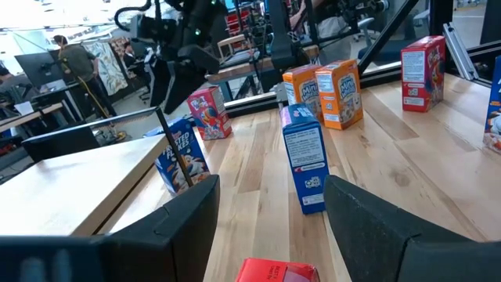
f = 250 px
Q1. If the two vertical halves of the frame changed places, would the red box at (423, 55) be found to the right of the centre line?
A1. No.

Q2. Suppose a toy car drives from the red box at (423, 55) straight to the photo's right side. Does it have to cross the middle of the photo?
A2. No.

